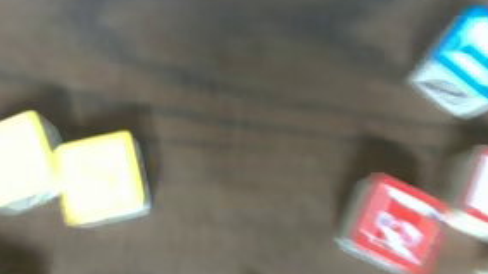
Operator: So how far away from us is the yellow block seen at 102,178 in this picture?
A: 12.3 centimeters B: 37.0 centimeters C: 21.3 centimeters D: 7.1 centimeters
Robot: C: 21.3 centimeters
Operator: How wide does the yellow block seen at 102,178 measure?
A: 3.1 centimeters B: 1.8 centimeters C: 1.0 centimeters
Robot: A: 3.1 centimeters
